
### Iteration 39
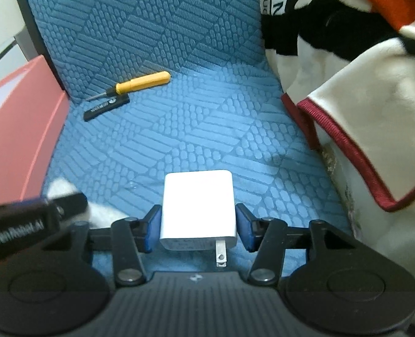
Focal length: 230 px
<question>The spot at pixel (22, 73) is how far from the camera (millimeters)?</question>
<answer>286</answer>
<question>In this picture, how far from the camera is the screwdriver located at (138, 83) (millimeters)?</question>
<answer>342</answer>
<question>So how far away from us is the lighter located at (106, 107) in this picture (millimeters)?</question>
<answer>328</answer>

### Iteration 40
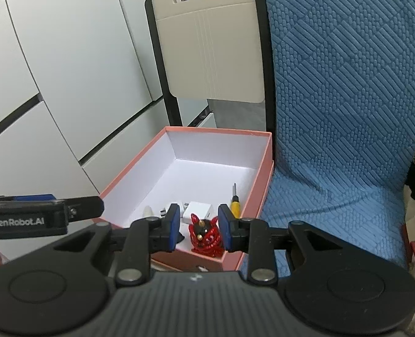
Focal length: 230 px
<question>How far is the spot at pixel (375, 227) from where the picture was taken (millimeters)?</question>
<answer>384</answer>
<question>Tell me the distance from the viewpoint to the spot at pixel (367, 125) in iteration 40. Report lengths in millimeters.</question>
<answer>399</answer>

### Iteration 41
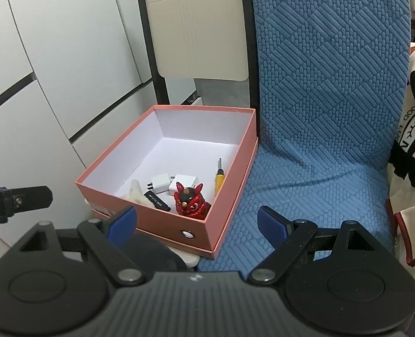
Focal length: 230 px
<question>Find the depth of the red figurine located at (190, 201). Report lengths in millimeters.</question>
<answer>411</answer>
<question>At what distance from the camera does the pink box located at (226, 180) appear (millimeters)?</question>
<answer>379</answer>
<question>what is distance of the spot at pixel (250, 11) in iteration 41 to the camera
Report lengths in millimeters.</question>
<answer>405</answer>
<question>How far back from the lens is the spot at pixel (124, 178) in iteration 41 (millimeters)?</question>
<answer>588</answer>
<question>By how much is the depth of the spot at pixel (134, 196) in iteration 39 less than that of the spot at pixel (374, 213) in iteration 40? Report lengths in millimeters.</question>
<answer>178</answer>
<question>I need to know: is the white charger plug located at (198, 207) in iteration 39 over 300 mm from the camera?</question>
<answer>no</answer>
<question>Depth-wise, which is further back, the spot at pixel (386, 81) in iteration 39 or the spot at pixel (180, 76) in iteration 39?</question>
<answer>spot at pixel (180, 76) in iteration 39</answer>
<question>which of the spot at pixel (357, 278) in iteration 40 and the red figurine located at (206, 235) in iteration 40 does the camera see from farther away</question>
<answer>red figurine located at (206, 235) in iteration 40</answer>
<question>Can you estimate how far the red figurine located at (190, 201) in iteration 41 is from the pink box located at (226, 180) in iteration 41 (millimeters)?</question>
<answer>80</answer>
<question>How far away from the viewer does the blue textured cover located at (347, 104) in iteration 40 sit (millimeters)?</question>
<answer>399</answer>
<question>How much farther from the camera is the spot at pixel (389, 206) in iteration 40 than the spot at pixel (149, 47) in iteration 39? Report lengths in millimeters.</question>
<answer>93</answer>
